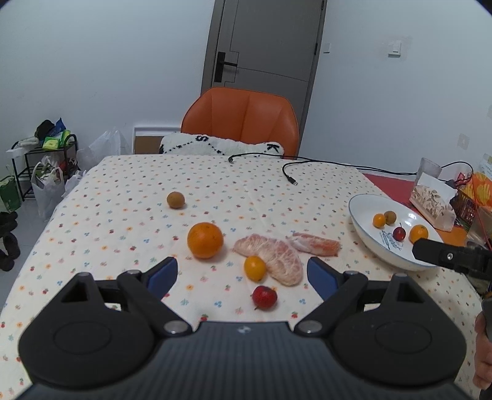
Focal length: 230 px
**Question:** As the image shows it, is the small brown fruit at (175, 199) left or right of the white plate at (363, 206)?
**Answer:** left

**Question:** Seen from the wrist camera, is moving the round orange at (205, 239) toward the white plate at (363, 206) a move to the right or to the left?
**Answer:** right

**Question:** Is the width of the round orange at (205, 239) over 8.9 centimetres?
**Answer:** no

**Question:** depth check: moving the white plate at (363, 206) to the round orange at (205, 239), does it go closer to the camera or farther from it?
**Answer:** closer

